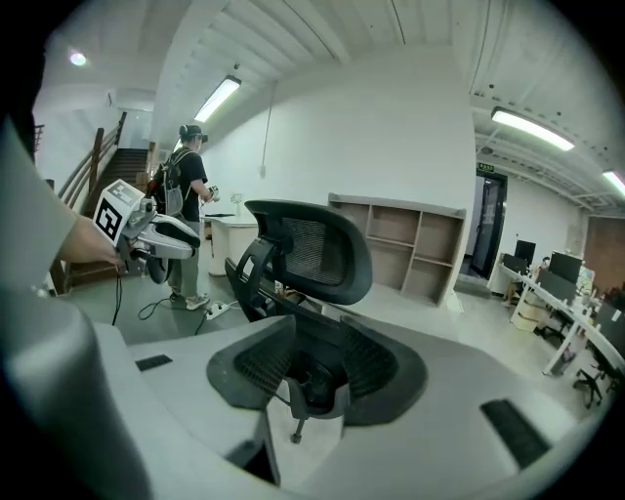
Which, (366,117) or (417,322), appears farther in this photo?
(366,117)

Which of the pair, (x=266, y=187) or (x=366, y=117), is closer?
(x=366, y=117)

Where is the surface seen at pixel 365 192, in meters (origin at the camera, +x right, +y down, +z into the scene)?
(0.372, -0.391, 1.029)

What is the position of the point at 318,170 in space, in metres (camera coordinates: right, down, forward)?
(0.029, -0.667, 1.225)

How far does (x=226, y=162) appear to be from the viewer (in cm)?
213.0

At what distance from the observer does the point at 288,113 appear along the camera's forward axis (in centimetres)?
132.2

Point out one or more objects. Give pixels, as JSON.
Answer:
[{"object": "headrest", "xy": [312, 248]}]

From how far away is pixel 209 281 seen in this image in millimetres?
1571

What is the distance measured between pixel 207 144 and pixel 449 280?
477.1 centimetres

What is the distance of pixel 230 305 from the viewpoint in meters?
1.254

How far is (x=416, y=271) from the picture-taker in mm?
891

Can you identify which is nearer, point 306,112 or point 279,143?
point 306,112

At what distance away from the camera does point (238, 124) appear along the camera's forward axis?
1.864m

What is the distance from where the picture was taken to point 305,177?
51.78 inches

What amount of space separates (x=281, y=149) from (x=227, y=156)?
143.4 centimetres

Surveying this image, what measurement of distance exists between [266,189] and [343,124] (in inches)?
42.58

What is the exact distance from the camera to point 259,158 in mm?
1656

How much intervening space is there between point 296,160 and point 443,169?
1.256m
